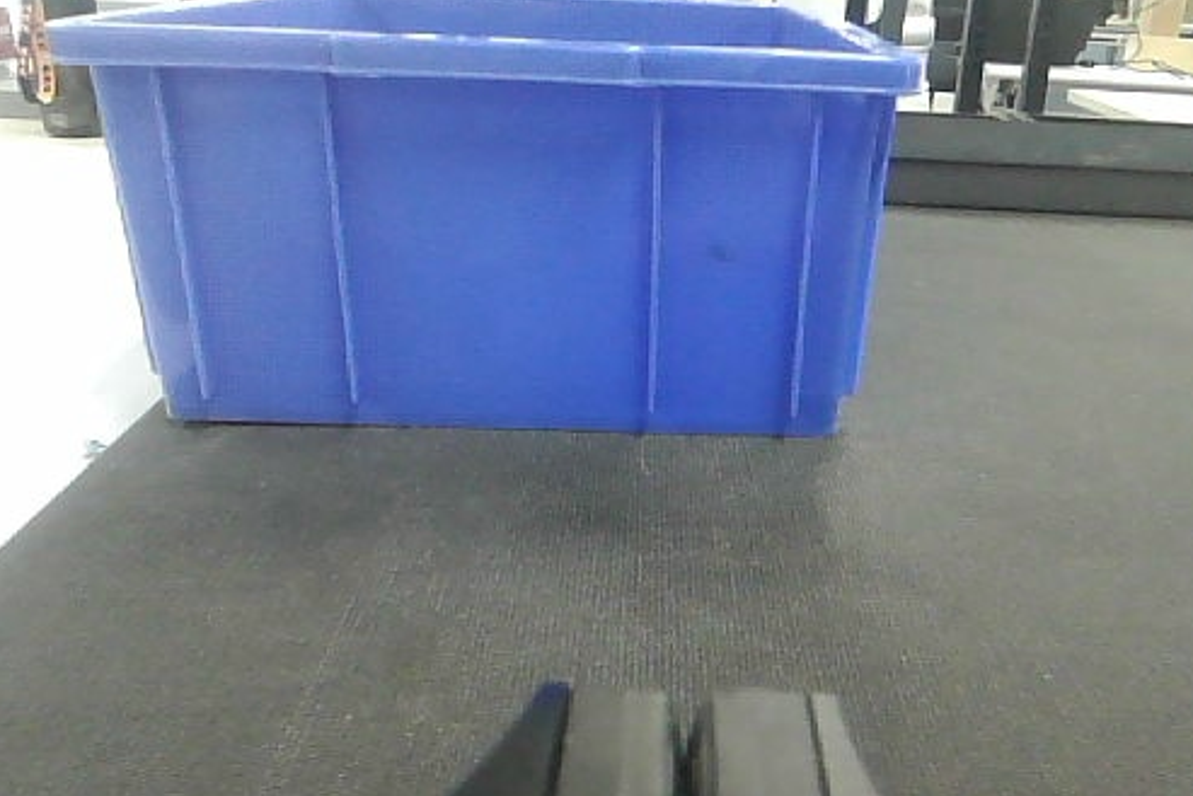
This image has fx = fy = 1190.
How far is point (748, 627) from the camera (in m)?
0.401
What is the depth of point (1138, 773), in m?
0.336
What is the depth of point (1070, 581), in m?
0.441
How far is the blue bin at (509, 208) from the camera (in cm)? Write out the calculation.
Physical span ≈ 31.9 cm
Edge pixels: (122, 199), (877, 218)
Apparent span = √((877 − 122)² + (218 − 199)²) = 755 px
Depth = focal length × physical span / apparent span = 1190 × 31.9 / 755 = 50.3 cm
